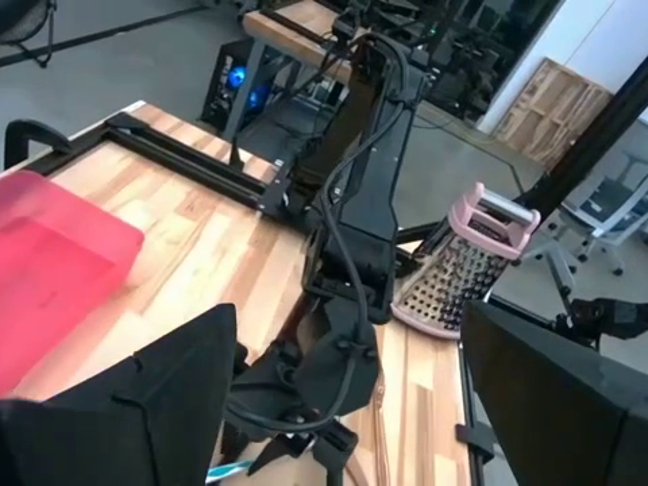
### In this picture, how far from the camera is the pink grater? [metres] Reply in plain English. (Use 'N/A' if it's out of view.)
Measured from the camera, the pink grater is 0.68 m away.

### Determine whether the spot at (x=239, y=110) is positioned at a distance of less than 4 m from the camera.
yes

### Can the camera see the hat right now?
no

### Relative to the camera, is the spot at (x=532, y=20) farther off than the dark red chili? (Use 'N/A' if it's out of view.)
N/A

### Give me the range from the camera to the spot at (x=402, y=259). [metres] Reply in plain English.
The spot at (x=402, y=259) lies at roughly 0.85 m from the camera.

